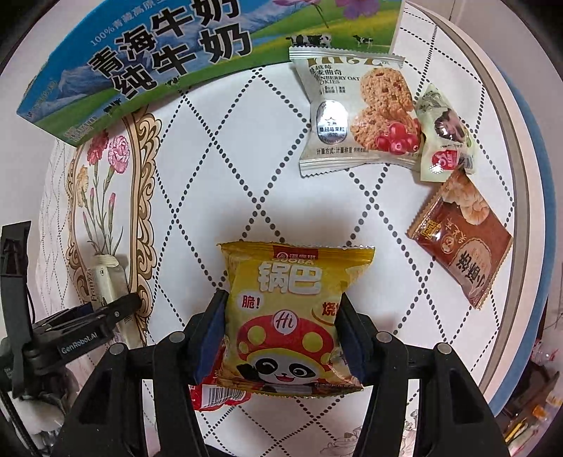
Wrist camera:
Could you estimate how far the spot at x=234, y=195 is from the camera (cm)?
12.8
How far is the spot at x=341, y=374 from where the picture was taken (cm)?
8.9
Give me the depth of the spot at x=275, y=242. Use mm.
121
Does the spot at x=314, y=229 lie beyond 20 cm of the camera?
nope
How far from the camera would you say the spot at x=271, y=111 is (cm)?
12.3
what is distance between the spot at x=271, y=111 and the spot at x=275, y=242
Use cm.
8.4
